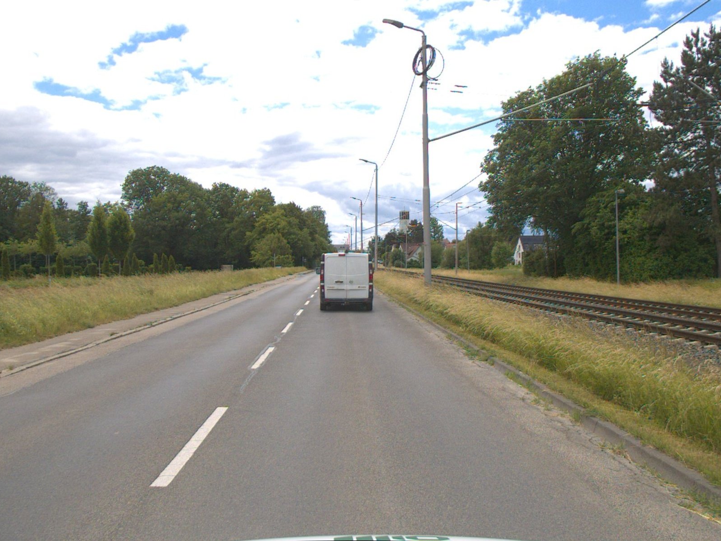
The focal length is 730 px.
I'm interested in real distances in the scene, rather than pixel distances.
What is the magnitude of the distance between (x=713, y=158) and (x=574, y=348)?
4292 centimetres

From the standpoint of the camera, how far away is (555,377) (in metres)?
9.44

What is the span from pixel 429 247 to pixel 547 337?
523 inches

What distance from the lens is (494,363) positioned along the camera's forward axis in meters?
11.7

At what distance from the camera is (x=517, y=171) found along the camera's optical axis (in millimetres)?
62293

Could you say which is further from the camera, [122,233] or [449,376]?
[122,233]

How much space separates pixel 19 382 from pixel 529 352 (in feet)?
25.6

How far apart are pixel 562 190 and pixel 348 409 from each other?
52161 millimetres

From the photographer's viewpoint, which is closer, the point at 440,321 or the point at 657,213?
the point at 440,321

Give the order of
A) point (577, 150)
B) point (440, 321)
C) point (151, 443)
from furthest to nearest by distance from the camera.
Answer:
point (577, 150) → point (440, 321) → point (151, 443)

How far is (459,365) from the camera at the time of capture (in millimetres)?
11374

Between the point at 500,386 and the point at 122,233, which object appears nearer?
the point at 500,386

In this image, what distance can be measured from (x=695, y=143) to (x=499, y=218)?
20415mm

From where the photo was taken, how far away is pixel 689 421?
6540mm

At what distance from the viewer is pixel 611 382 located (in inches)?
325

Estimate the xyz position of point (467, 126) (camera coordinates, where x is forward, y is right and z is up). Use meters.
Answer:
(23.82, 3.51, 4.48)

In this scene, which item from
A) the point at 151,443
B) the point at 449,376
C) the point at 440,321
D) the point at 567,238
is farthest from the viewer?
the point at 567,238

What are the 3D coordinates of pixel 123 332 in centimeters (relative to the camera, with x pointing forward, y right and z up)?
(1687, -551, -138)

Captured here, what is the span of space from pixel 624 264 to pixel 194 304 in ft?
112

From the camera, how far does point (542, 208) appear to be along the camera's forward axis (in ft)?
191

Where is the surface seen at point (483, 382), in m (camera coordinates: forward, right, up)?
(9.82, 1.65, -1.44)

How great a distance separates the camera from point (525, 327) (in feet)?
35.5

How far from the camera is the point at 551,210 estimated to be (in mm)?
62595
